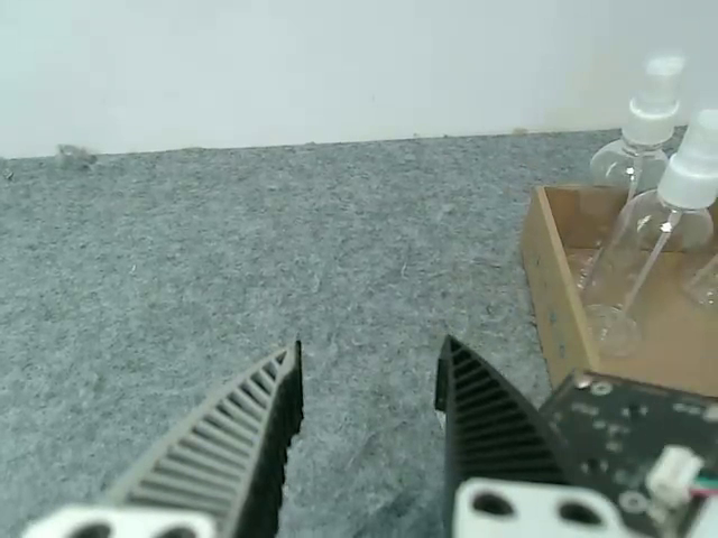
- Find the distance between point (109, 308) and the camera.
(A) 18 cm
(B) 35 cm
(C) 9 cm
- B
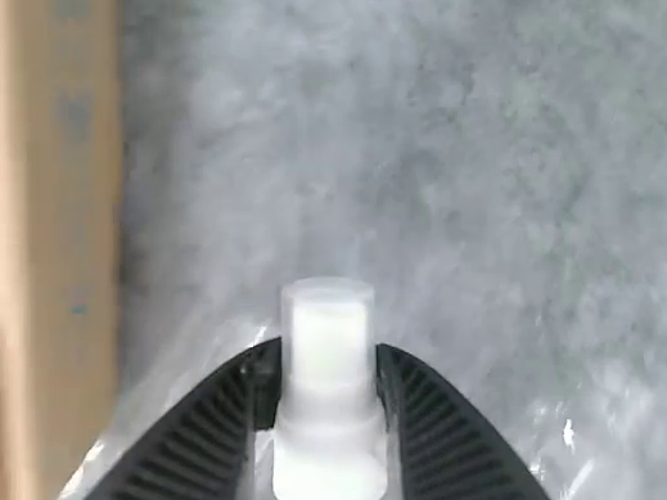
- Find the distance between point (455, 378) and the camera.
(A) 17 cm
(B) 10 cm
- A
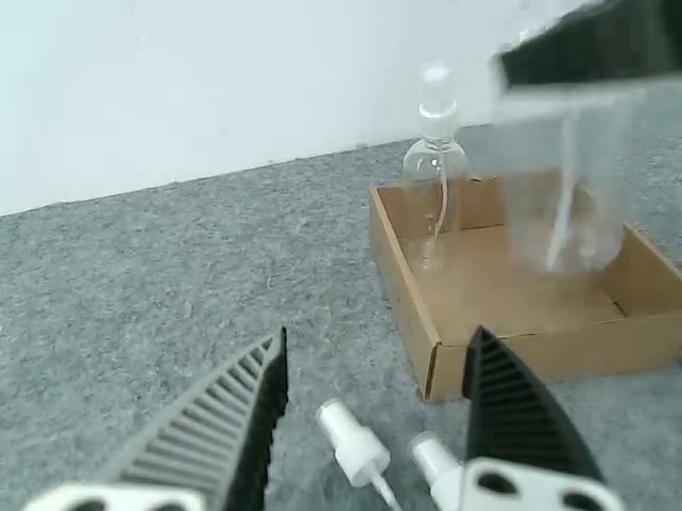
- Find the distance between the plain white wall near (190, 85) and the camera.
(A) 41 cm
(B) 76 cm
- A
